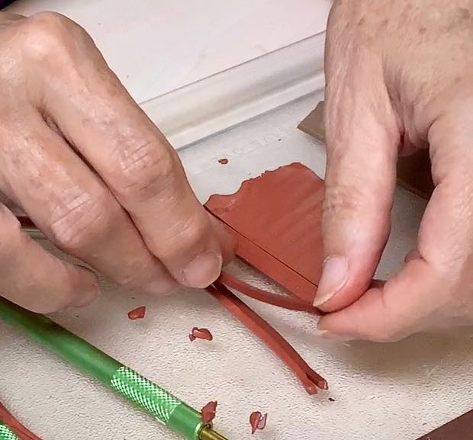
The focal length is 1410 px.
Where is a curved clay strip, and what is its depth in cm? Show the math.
Pixel: (268, 338)
Opposite edges: (213, 284), (326, 388)
Size in pixels = √((326 − 213)² + (388 − 284)²) = 154 px
Physical size ≈ 4.7 cm
Depth = focal length × physical size / size in pixels = 1410 × 4.7 / 154 = 43.0 cm
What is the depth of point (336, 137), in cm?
43.2
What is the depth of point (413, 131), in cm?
42.2
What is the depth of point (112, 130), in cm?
40.2
